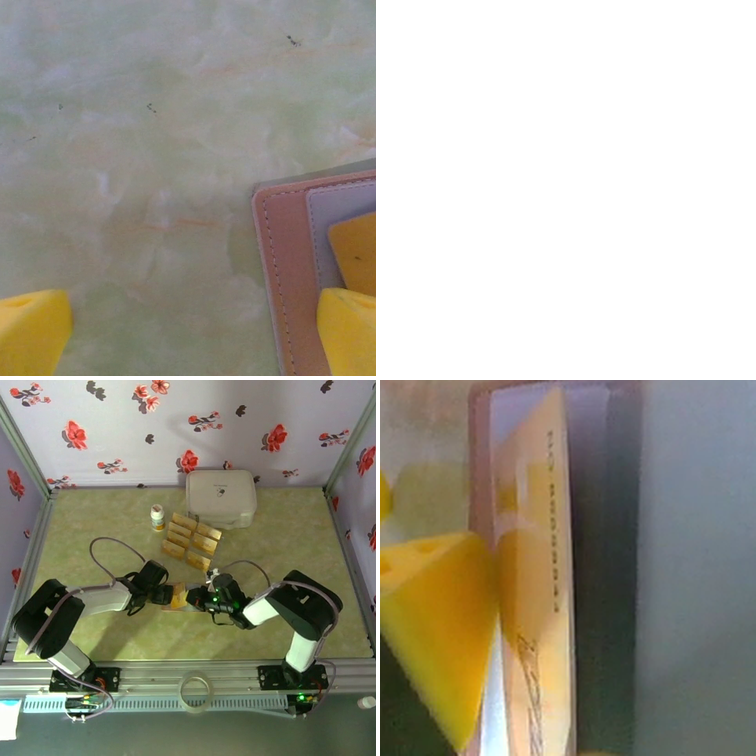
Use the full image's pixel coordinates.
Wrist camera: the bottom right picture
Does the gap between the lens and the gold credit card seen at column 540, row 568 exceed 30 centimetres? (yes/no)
No
